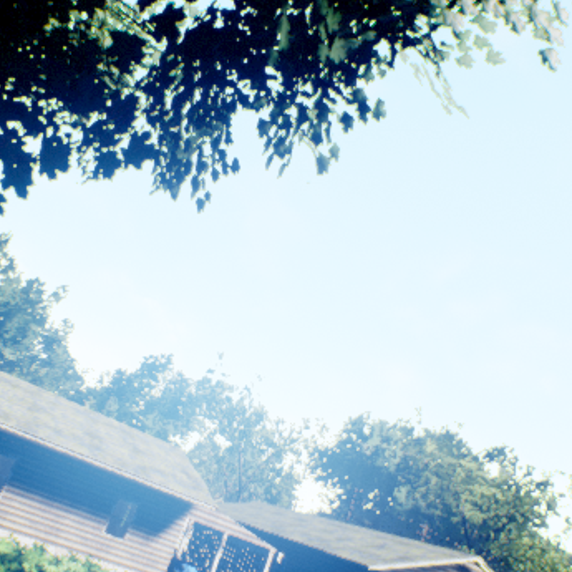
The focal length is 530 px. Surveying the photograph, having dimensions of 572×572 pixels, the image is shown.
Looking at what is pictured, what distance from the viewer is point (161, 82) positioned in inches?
379

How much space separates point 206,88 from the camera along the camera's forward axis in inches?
399

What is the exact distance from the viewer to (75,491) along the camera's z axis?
1889 cm

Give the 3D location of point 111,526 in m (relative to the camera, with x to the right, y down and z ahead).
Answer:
(-9.67, 13.34, 27.22)

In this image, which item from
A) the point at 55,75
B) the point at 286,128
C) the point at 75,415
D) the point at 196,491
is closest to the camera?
the point at 286,128

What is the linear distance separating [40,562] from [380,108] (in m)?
10.3

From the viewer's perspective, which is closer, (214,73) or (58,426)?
(214,73)

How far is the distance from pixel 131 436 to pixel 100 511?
4.94 metres

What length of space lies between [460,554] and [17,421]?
68.7 ft

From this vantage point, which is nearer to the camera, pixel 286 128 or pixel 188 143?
pixel 286 128

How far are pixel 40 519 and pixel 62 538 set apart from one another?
108 centimetres

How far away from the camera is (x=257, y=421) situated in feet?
201

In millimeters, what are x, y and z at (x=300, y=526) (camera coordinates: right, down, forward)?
(858, 14529, 30416)

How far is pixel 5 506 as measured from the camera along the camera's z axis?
17531 millimetres

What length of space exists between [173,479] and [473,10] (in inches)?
739

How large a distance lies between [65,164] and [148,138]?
1.80 meters

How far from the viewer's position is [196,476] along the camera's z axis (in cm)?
2305

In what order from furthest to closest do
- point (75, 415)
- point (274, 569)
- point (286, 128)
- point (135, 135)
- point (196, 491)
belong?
point (274, 569)
point (75, 415)
point (196, 491)
point (135, 135)
point (286, 128)

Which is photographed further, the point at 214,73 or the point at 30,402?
the point at 30,402

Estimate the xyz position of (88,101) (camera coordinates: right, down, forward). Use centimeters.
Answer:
(-392, -354, 1073)

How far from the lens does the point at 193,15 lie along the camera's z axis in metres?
13.4

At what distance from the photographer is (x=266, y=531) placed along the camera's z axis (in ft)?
93.2

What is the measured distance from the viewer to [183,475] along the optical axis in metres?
22.2
